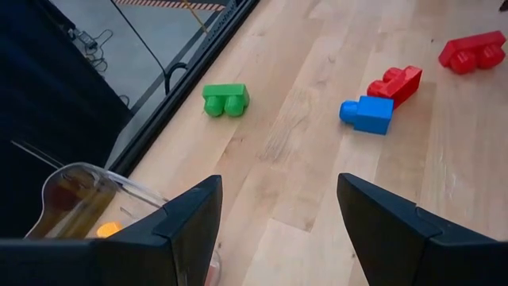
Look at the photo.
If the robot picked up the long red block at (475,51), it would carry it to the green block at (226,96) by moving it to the left in the frame.
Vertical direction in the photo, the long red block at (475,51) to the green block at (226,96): down.
